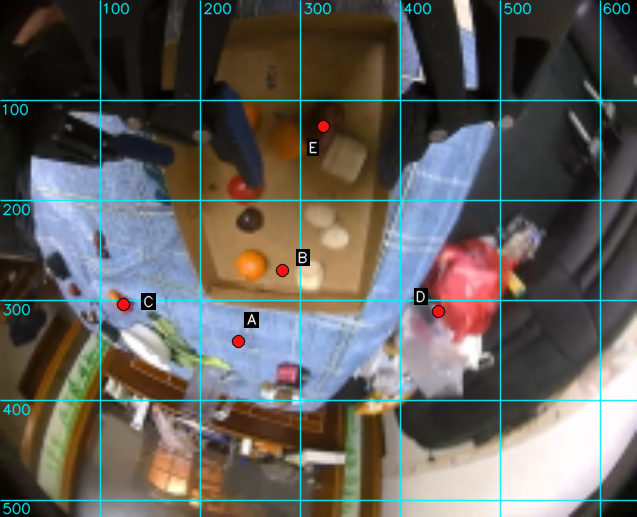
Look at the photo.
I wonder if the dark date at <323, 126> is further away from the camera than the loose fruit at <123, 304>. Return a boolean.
false
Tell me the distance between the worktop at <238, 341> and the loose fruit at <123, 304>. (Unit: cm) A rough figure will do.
It's about 27 centimetres.
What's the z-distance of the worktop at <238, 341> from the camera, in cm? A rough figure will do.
42 centimetres from the camera.
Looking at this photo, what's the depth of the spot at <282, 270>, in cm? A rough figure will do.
The camera is 30 centimetres from the spot at <282, 270>.
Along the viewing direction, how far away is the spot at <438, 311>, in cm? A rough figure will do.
Close to 68 centimetres.
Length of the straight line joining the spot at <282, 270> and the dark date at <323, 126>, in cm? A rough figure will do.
It comes to 18 centimetres.
